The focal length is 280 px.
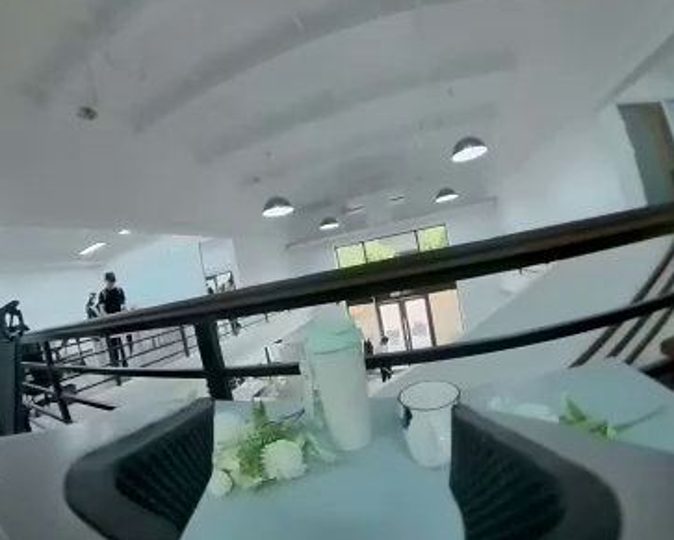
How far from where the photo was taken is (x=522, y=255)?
53.2 cm

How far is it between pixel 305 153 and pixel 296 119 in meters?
0.873

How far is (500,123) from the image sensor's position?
4.301 meters

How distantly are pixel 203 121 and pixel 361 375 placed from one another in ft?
14.606

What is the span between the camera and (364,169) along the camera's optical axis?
5.716m

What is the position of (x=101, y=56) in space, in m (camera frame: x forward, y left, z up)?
(1.923, 2.390, 2.220)

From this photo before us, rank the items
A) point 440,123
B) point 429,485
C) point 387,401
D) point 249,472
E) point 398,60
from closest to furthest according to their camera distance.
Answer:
1. point 429,485
2. point 249,472
3. point 387,401
4. point 398,60
5. point 440,123

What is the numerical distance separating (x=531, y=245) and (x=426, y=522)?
20.97 inches

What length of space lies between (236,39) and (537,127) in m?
4.145

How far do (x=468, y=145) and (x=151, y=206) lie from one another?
4.697 metres

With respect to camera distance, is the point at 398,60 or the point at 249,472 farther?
the point at 398,60

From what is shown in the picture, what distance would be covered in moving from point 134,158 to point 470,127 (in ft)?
18.359

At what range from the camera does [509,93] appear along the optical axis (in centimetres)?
365.2

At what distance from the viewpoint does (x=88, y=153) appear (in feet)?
8.933

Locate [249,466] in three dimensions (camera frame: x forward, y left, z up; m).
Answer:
(0.310, 0.111, -0.256)

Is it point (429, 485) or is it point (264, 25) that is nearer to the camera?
point (429, 485)

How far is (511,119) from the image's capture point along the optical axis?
4033mm

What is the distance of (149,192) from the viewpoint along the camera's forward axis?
377.4 cm

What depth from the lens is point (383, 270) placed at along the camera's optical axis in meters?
0.611

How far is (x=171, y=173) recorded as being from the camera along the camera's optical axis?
13.440 ft

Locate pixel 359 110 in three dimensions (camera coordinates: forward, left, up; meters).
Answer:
(4.003, -0.358, 2.456)

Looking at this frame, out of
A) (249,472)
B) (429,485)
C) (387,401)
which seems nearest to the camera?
(429,485)

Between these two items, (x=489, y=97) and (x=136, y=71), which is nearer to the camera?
(x=136, y=71)
